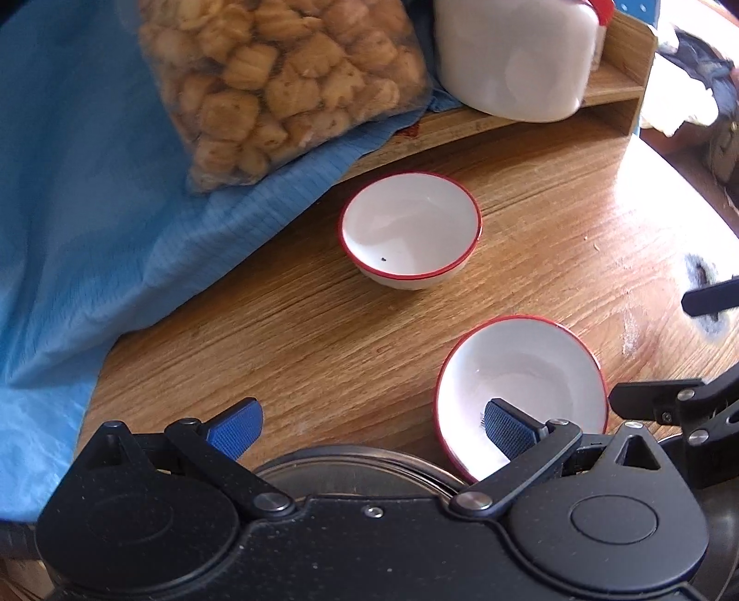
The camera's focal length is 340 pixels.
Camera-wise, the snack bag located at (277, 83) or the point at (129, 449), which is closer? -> the point at (129, 449)
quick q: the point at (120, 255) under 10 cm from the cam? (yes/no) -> no
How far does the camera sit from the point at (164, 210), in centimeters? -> about 19.8 cm
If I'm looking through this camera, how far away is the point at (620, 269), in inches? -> about 8.1 in
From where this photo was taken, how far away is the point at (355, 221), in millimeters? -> about 222 mm
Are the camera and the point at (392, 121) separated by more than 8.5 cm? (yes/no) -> yes
